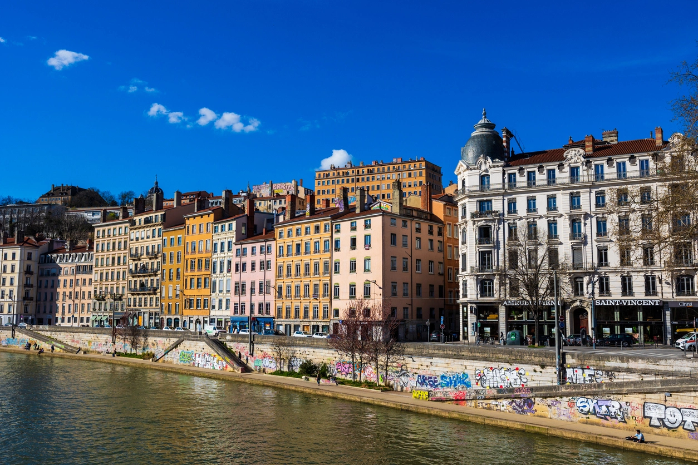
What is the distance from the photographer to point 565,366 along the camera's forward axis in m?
38.7

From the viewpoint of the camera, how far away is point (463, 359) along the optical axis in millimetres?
44594

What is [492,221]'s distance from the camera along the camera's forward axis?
7119 cm

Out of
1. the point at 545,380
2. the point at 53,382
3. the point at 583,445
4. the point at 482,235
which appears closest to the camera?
the point at 583,445

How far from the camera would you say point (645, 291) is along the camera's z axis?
207 ft

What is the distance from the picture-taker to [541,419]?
36.9 metres

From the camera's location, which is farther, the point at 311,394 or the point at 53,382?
the point at 53,382

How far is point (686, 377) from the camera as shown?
1288 inches

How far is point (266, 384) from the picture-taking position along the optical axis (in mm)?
55656

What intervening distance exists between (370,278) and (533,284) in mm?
20084

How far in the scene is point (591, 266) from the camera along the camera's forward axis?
65.6 meters

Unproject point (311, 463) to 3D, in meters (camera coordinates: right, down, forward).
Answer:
(-1.88, 11.60, 30.61)

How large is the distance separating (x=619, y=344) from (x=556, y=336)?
20310 millimetres

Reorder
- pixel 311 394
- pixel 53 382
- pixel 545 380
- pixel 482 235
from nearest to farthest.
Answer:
pixel 545 380, pixel 311 394, pixel 53 382, pixel 482 235

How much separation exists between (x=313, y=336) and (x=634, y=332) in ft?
109

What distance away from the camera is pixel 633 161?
65.8 meters

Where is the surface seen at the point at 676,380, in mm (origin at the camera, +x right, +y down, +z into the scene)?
(17143, 7734, 31938)

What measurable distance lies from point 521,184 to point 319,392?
35765 mm

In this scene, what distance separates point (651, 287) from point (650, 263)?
2503 millimetres

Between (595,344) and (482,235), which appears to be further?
(482,235)

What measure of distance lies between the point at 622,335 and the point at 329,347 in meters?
26.5

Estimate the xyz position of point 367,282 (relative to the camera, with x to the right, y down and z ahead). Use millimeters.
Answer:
(2250, 6010, 73625)

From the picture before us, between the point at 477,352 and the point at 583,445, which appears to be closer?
the point at 583,445
